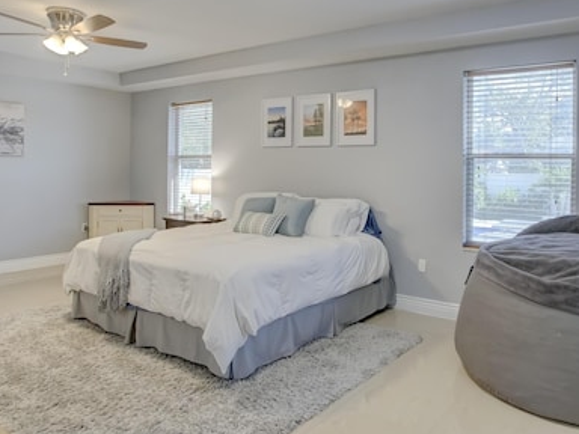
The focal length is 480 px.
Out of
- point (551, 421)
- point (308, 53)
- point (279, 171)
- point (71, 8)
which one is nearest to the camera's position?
point (551, 421)

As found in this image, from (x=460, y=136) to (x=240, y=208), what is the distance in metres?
2.28

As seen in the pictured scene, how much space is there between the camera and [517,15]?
325cm

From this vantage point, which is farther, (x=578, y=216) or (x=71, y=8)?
(x=71, y=8)

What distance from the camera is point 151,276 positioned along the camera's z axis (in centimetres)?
340

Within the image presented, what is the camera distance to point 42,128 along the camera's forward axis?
20.5 feet

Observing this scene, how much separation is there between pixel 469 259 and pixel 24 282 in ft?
15.4

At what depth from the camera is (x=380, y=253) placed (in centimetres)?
426

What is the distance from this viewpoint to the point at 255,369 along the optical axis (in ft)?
10.2

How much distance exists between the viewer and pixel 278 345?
10.8 ft

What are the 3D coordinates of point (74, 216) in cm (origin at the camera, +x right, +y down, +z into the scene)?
(-281, -3, 668)

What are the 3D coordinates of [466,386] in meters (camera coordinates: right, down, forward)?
(1.06, 1.01, 2.86)

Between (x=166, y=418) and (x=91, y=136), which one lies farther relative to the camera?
(x=91, y=136)

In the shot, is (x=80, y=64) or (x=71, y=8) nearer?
(x=71, y=8)

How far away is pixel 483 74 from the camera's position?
3.86 meters

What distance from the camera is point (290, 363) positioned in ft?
10.7

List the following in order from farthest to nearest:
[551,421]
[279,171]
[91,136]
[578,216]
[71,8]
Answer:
[91,136] > [279,171] > [71,8] > [578,216] > [551,421]

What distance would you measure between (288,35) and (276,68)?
2.29 ft

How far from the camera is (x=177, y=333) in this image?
3305 millimetres

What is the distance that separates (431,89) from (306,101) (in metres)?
1.42

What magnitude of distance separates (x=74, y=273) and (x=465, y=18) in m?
3.68

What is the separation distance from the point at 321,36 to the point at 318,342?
2683 millimetres

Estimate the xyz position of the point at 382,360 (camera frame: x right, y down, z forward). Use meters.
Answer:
(0.63, 0.96, 3.25)
